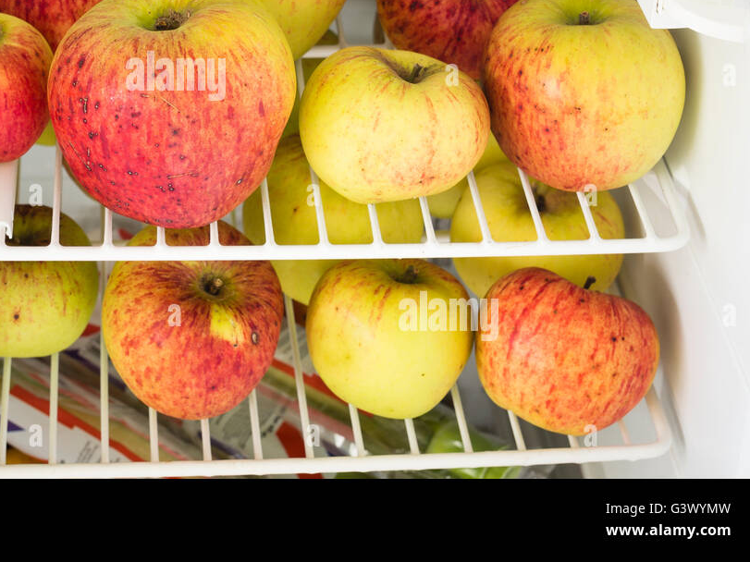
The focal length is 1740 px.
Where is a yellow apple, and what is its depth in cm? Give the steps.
Pixel: (523, 229)
Endpoints: (452, 214), (621, 256)
Apparent size = sqrt((621 - 452)^2 + (256 - 214)^2) = 174 px
Real size: about 7.3 cm
Distance from the camera = focal length * real size / apparent size = 1740 * 7.3 / 174 = 73.0 cm
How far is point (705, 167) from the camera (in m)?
0.671
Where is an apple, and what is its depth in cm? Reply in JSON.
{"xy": [172, 100], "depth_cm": 61.5}
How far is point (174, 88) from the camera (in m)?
0.614
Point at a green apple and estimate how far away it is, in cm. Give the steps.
Pixel: (390, 125)
Endpoints: (301, 116), (486, 134)
Apparent size = sqrt((486 - 301)^2 + (134 - 116)^2) = 186 px
Real size: about 7.0 cm
Distance from the camera = focal length * real size / apparent size = 1740 * 7.0 / 186 = 65.5 cm
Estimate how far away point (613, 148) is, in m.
0.661
